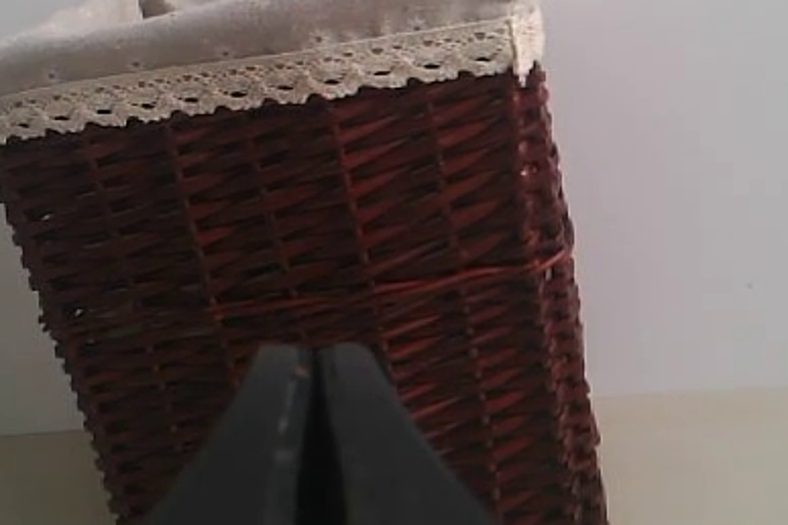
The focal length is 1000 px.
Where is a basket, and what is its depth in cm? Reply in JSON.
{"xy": [298, 149], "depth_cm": 49.4}
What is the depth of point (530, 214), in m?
0.49
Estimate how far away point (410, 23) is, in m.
0.46
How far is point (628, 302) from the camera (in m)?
0.73
